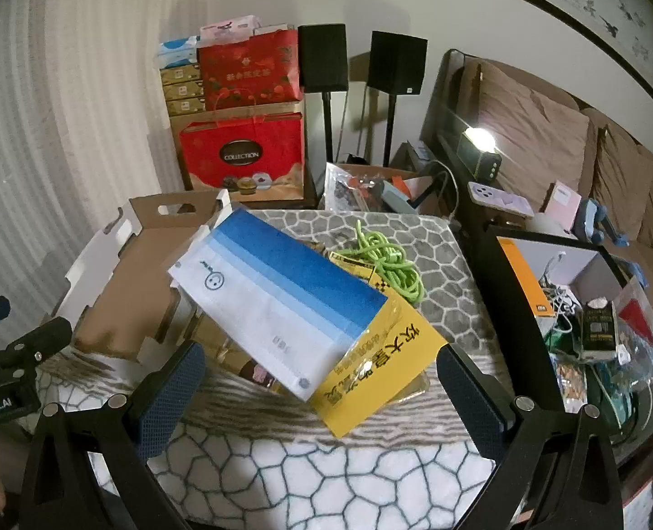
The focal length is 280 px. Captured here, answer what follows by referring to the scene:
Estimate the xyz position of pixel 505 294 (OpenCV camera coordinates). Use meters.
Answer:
(0.202, 0.034, 0.265)

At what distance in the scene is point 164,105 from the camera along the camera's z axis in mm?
601

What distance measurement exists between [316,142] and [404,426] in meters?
1.057

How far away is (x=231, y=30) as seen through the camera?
49.8 cm

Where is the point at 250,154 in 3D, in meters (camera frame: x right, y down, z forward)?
(-0.195, -0.286, 0.661)

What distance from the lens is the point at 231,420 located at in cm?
19.7

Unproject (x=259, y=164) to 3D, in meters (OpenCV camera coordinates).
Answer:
(-0.177, -0.264, 0.685)

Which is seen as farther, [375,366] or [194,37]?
[194,37]

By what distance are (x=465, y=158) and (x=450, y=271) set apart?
436 mm

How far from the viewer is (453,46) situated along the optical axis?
729 mm

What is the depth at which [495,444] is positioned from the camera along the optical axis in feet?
0.182

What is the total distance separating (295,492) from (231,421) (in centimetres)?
8.1

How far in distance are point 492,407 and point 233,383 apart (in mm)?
216

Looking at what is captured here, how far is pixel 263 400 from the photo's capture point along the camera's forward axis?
0.214 meters

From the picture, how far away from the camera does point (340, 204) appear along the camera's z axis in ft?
2.327

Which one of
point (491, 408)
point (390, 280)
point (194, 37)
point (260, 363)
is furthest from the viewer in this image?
point (194, 37)

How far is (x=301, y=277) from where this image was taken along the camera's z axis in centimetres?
20.7

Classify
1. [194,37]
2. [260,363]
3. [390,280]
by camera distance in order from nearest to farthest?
[260,363] → [390,280] → [194,37]

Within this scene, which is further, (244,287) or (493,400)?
(244,287)

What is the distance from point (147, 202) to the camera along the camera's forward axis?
0.336 metres

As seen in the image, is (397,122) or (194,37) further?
(397,122)

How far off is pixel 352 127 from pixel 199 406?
42.50 inches

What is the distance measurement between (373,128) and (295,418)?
1070 mm
